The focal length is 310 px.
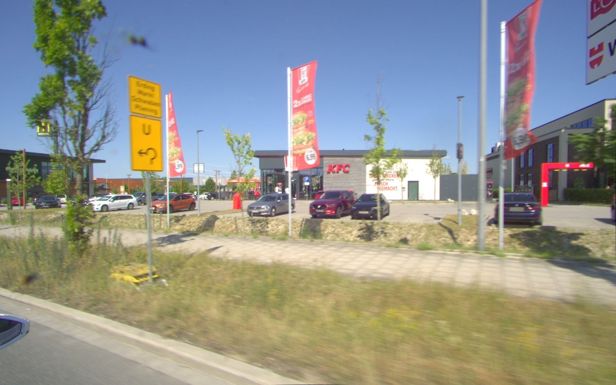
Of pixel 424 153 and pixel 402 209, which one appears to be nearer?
pixel 402 209

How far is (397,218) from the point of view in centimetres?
1888

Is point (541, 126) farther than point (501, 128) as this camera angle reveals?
Yes

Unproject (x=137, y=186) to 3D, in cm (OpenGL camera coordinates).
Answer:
(-4240, 272, -7804)

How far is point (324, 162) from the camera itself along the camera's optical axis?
40.5 metres

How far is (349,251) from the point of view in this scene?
758 centimetres

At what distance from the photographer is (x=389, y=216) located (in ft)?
66.3

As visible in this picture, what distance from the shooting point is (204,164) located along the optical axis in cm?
2292

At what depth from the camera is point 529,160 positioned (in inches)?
1563

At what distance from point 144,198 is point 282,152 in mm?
18674

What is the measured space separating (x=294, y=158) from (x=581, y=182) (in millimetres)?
32431

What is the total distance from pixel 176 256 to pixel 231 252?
1.50 m

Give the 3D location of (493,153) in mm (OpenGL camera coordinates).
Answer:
(30516, 7057, -51864)

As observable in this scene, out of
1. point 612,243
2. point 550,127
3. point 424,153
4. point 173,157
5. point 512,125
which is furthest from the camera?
point 550,127

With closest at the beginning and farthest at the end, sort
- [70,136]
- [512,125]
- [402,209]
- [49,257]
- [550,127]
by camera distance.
1. [49,257]
2. [70,136]
3. [512,125]
4. [402,209]
5. [550,127]

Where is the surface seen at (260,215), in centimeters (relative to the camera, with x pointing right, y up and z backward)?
(-342, -114, -2242)

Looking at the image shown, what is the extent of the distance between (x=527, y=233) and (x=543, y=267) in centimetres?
855

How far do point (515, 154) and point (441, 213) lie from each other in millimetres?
13302

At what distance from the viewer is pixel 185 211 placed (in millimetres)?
26775

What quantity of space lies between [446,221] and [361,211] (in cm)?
438

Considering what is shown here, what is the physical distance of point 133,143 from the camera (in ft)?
17.1

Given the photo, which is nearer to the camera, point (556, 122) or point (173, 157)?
point (173, 157)

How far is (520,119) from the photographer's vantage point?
8509 millimetres
